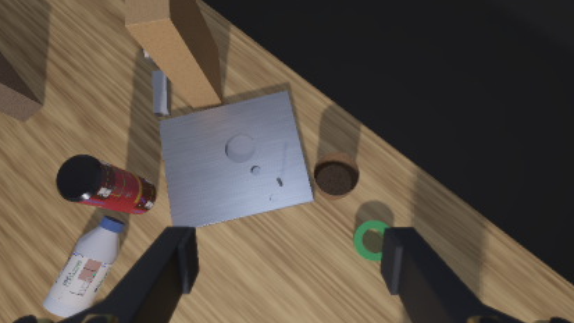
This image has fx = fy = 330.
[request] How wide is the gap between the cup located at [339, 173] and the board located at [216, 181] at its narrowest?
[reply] 0.7 centimetres.
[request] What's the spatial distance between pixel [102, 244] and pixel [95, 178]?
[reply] 11.9 centimetres.
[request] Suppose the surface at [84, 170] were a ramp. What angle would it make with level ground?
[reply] 0 degrees.
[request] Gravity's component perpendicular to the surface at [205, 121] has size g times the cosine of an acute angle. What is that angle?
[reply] 0 degrees.
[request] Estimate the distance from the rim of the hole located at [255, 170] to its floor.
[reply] 1.1 centimetres.
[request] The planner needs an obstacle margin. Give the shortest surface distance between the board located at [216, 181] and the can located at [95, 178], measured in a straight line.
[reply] 2.0 centimetres.
